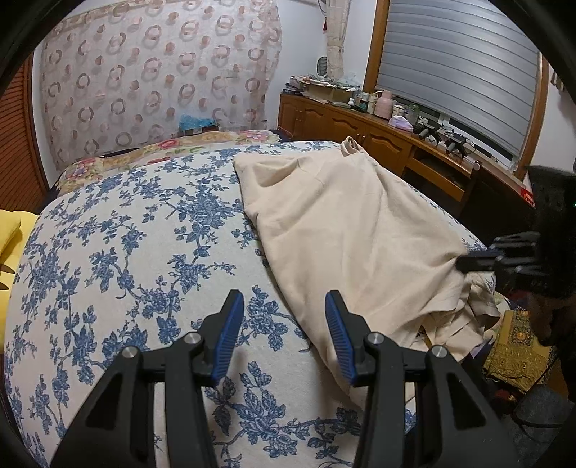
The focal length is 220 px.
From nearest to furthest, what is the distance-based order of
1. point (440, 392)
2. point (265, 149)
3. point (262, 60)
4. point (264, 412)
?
point (440, 392), point (264, 412), point (265, 149), point (262, 60)

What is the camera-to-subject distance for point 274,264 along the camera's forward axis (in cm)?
18.7

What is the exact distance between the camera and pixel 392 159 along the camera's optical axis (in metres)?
1.225

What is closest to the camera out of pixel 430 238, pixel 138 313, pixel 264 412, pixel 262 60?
pixel 264 412

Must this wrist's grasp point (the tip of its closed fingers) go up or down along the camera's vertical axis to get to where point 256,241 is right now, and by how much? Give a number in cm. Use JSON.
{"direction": "up", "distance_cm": 3.3}

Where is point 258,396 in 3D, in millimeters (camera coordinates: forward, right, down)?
(116, -18, 101)

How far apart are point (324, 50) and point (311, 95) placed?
2.495 feet

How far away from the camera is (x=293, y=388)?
0.400 ft

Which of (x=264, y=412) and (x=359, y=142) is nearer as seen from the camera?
(x=264, y=412)

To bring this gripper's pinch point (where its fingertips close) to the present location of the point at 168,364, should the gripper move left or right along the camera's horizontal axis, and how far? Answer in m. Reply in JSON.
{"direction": "left", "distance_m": 0.040}

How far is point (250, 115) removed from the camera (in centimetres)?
193.0

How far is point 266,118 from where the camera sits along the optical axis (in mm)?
2090

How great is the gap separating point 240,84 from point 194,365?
2.232 meters

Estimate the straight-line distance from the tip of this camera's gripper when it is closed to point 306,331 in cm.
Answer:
4.0

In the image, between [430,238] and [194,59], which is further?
[194,59]

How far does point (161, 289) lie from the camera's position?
165mm

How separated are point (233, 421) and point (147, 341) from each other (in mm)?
85

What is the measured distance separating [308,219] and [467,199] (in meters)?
0.873

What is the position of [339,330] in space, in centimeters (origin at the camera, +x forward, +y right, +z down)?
(8.9, 2.3, 4.0)

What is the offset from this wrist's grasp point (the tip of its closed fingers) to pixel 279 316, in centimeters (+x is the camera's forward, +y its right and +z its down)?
(3.3, -0.5, 2.5)

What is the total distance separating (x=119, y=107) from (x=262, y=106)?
1.390 metres

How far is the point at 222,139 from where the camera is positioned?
4.065 ft

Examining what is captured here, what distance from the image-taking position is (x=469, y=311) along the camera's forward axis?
0.162 metres

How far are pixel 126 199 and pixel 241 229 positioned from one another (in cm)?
18.5

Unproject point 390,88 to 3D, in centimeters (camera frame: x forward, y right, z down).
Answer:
(143.0, 90.1, -130.2)

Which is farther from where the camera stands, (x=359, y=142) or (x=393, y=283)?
(x=359, y=142)

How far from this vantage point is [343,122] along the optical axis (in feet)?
4.821
